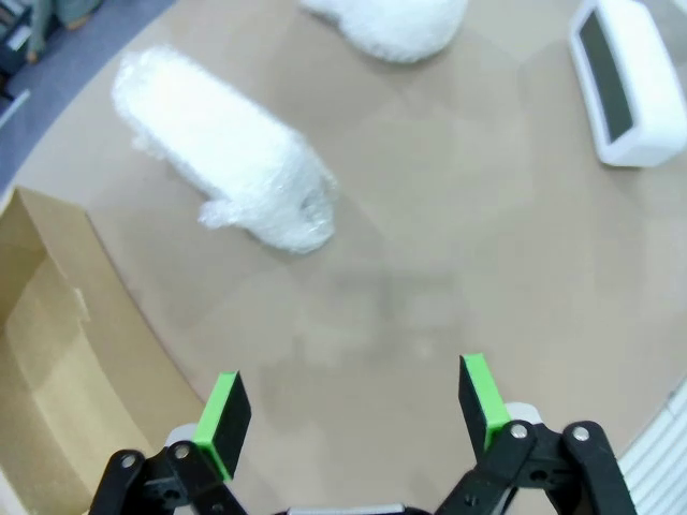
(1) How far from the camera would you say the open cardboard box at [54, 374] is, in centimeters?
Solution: 29.1 cm.
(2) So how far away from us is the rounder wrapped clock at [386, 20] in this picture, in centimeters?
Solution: 22.3 cm.
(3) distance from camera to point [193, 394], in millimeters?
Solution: 270 mm.
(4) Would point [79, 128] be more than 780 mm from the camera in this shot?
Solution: No.
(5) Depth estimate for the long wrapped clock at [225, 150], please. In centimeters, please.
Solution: 20.5 cm.
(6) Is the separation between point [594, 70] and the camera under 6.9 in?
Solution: No.
